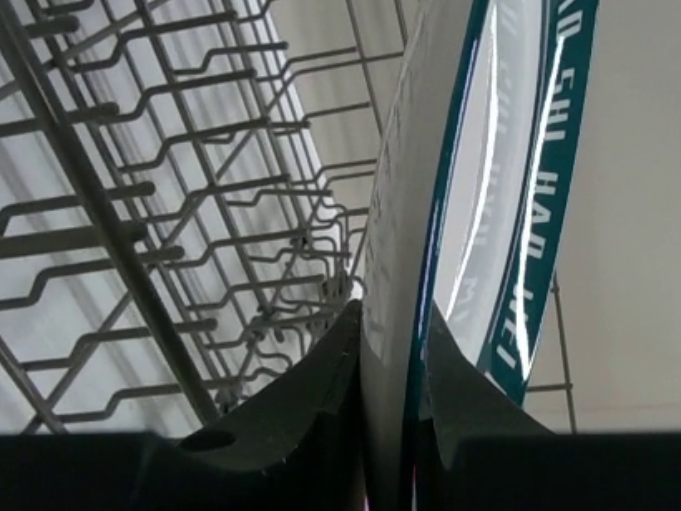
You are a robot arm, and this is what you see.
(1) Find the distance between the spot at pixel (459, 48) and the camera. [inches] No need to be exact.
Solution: 4
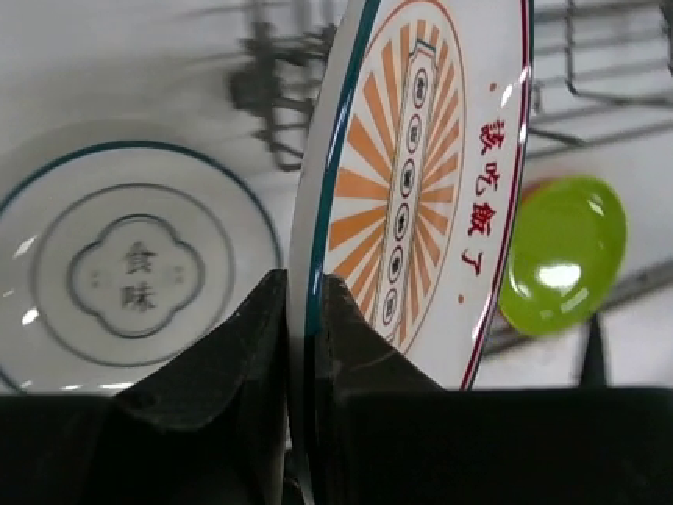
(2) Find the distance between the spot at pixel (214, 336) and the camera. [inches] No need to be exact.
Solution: 4
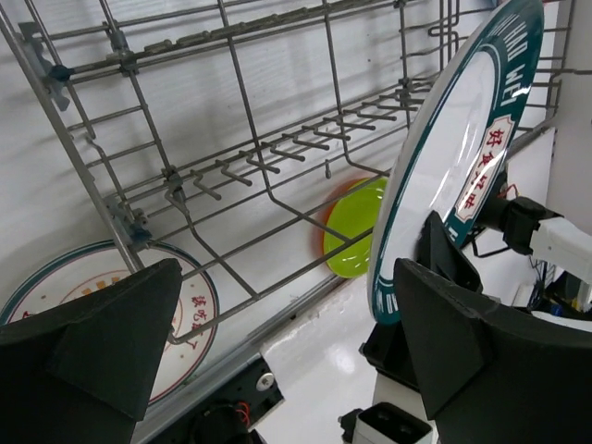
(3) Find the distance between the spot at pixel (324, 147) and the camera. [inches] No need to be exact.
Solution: 17
